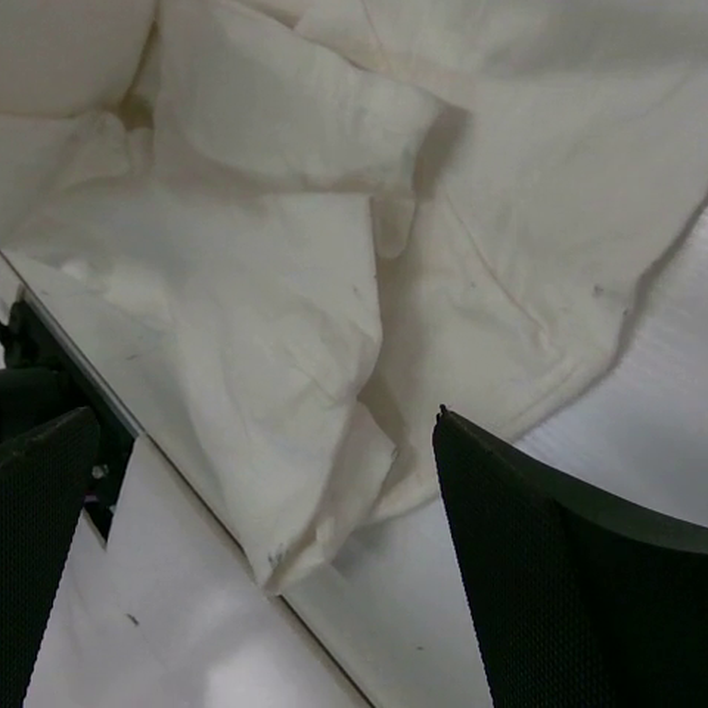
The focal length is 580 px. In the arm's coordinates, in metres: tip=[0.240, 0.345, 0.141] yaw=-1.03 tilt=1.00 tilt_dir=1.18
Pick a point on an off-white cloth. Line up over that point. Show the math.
Off-white cloth: pixel (519, 151)
Going straight down, the gripper lands at: (480, 368)
Gap right in the image ≈ 0.013 m
Gap up in the image ≈ 0.084 m
Image right, in the arm's axes = (cos(yaw), sin(yaw)) = (cos(-1.03), sin(-1.03)) = (0.515, -0.857)
Image up, in the arm's axes = (-sin(yaw), cos(yaw)) = (0.857, 0.515)
Move = gap right * image right + gap up * image up = 0.013 * (0.515, -0.857) + 0.084 * (0.857, 0.515) = (0.079, 0.032) m
New position = tip + move = (0.240, 0.345) + (0.079, 0.032) = (0.319, 0.377) m
Length of the move = sqrt(0.079^2 + 0.032^2) = 0.085 m
Lined up before the move (within 0.02 m)? 0.085 >= 0.02, so no
